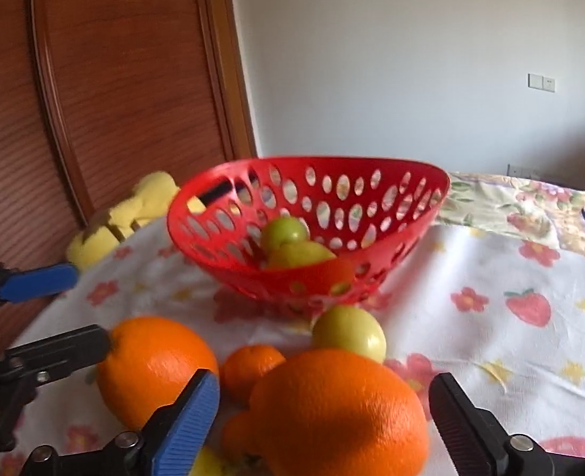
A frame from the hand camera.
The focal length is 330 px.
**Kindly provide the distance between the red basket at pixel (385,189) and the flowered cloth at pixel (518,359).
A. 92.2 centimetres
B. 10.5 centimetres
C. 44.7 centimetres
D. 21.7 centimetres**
D

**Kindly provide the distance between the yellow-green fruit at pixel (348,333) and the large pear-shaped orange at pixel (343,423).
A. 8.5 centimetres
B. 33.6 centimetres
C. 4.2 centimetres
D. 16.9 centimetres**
A

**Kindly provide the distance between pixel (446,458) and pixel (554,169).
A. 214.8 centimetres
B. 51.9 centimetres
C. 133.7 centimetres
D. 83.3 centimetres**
A

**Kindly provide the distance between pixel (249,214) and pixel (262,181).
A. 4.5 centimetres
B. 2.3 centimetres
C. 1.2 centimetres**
A

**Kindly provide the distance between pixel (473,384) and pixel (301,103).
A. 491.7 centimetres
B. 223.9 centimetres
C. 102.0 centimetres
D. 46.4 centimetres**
B

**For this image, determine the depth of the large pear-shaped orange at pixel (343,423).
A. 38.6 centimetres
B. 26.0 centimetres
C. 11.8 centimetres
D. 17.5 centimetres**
C

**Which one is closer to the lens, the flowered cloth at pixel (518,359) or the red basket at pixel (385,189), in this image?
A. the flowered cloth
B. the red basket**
A

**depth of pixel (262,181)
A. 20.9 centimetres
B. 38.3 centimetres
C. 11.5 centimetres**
B

